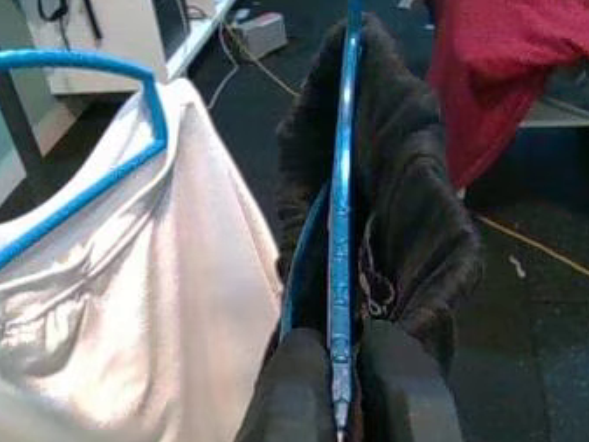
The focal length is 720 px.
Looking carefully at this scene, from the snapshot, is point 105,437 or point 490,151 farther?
point 490,151

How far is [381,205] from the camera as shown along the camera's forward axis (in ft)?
0.497

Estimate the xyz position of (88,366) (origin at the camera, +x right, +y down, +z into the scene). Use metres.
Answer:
(-0.094, 0.066, 0.320)

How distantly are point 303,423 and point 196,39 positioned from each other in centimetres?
206.9

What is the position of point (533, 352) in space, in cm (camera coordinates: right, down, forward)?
(39.5, 21.7, 115.5)

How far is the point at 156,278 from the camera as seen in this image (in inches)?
13.56

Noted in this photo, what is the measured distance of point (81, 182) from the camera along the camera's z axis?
0.339 m

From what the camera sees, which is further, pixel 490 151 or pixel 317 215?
pixel 490 151

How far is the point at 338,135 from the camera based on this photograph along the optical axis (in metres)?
0.156

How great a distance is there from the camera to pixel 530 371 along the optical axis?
1.123 meters

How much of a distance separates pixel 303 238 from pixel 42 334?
20.0 cm

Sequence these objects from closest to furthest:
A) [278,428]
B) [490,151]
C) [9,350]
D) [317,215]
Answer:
[278,428] → [317,215] → [9,350] → [490,151]

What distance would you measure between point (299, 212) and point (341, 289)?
0.168 ft

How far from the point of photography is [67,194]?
33.2cm

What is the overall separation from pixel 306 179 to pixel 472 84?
113.3 centimetres

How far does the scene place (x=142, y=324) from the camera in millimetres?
336

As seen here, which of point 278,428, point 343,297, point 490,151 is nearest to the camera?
point 278,428

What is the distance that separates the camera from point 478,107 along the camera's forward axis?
125.8 cm

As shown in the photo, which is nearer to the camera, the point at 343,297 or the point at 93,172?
the point at 343,297

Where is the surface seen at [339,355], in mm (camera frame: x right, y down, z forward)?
(6, 18, 93)

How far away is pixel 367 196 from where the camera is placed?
155 millimetres

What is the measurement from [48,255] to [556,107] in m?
1.276
